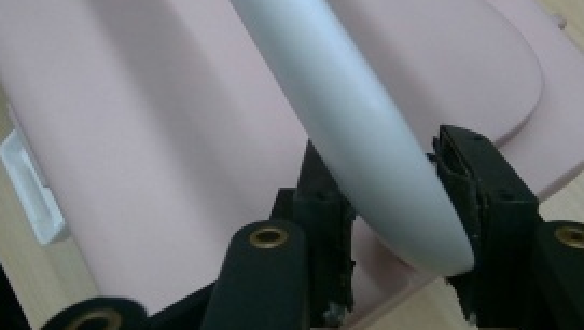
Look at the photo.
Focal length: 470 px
**Question:** What's the distance to point (438, 3) from the camera position in centimetres? Return JSON.
**Answer:** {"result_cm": 15.1}

**Question:** What's the distance to point (554, 35) from the camera position in centimetres? Return JSON.
**Answer:** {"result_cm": 15.1}

**Question:** What's the distance to point (184, 253) from the camera position in centimetres? Return JSON.
**Answer:** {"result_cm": 12.8}

